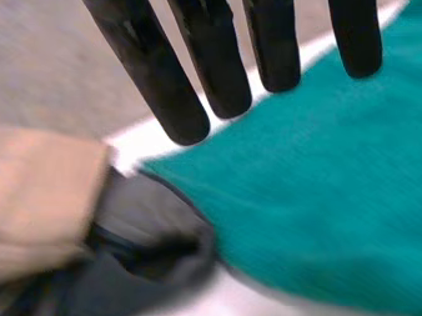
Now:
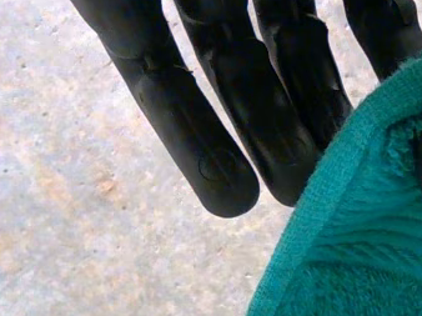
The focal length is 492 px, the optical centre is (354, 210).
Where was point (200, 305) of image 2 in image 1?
out of view
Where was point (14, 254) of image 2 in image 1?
out of view
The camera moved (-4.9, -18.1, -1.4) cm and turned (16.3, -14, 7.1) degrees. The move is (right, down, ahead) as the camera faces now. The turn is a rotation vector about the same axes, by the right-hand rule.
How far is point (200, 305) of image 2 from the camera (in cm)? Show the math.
In image 1: out of view, so can't triangulate
Estimated depth ≈ 66.8 cm
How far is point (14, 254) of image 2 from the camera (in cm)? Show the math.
In image 1: out of view, so can't triangulate
Estimated depth ≈ 60.1 cm
